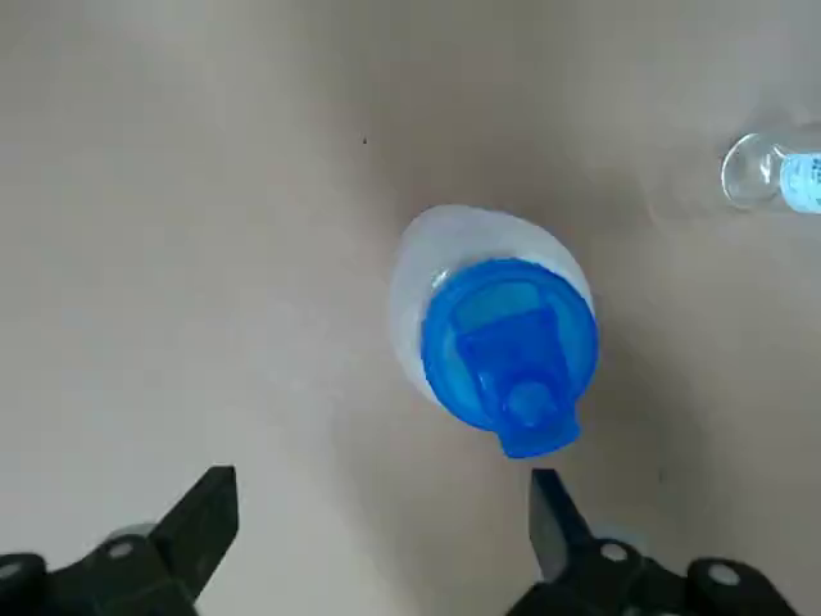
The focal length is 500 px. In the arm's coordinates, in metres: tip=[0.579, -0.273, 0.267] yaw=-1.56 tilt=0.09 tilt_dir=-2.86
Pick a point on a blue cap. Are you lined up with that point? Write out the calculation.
Blue cap: pixel (508, 327)
Where the gripper would land: (400, 308)
Offset right in the picture ≈ 0.039 m
Offset up in the picture ≈ 0.044 m (as if seen from straight overhead; perspective puts the point's pixel below the landing spot)
Picture right, in the arm's axes = (cos(yaw), sin(yaw)) = (cos(-1.56), sin(-1.56)) = (0.011, -1.000)
Picture up, in the arm's axes = (-sin(yaw), cos(yaw)) = (1.000, 0.011)
Move = offset right · picture right + offset up · picture up = 0.039 · (0.011, -1.000) + 0.044 · (1.000, 0.011) = (0.044, -0.039) m
New position = tip + move = (0.579, -0.273) + (0.044, -0.039) = (0.623, -0.312) m
Distance to move = √(0.044² + (-0.039)²) = 0.059 m
Lined up (within 0.02 m)? 0.059 ≥ 0.02, so no
